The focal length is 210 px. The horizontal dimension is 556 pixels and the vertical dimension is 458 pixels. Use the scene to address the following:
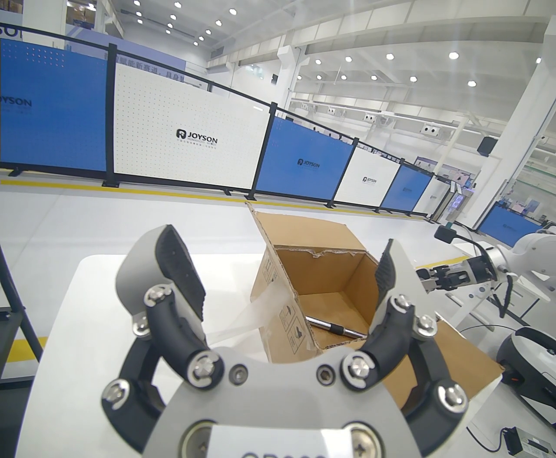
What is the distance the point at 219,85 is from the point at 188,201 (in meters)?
1.220

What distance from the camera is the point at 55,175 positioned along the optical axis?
179.4 cm

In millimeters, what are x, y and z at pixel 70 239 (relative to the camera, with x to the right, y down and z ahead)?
(-1372, 65, 1256)

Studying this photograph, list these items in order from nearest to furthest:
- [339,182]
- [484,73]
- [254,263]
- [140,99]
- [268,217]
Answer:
[268,217], [254,263], [140,99], [339,182], [484,73]

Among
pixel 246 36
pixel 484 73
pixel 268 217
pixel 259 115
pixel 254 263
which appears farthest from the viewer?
pixel 246 36

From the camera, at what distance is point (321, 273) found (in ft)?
1.830

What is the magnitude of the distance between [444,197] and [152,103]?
22.151ft

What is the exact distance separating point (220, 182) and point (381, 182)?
3072mm

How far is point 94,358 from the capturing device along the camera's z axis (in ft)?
0.998

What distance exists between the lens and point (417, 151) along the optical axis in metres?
7.125

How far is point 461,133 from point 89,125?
9344 mm

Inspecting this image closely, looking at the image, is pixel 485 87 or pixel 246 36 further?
pixel 246 36

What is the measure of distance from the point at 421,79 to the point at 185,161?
817.6cm

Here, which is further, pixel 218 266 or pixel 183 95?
pixel 183 95

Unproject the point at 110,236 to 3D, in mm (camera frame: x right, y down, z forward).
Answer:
(-1213, 49, 1401)

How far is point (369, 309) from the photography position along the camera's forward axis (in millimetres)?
551

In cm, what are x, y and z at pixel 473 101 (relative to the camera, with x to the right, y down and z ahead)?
(596.1, -403.4, 598.5)

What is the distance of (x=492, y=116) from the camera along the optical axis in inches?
223.87

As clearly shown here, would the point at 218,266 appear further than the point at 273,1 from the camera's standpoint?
No

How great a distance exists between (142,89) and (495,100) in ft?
29.324

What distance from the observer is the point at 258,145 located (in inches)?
98.02

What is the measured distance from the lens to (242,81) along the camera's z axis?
7084 millimetres

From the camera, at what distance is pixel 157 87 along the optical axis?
176.2 centimetres
